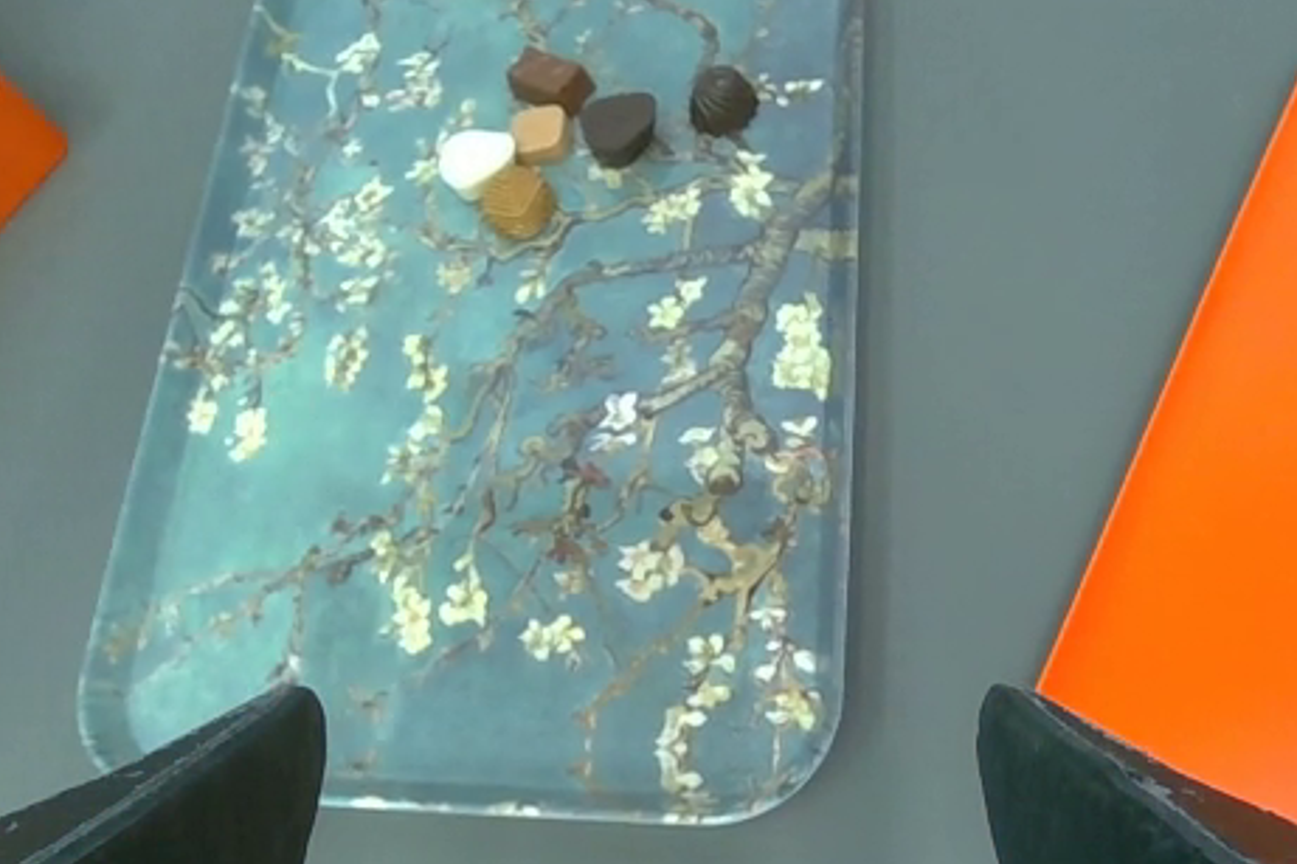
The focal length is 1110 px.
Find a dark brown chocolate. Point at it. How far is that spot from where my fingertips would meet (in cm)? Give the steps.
Where the fingertips would meet: pixel (647, 708), depth ~ 14.9 cm
Dark brown chocolate: pixel (541, 77), depth ~ 49.1 cm
Forward = object depth - fingertip depth = 49.1 - 14.9 = 34.2 cm
Right of the fingertips ~ -5.6 cm
Down from the fingertips ~ -23.5 cm
Straight-line distance = sqrt(forward**2 + right**2 + down**2) = sqrt(34.2**2 + (-5.6)**2 + (-23.5)**2) = 41.9 cm
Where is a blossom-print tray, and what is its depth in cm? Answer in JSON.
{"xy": [502, 493], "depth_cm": 44.0}
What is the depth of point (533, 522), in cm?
43.2
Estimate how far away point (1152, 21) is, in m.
0.443
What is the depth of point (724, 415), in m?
0.427
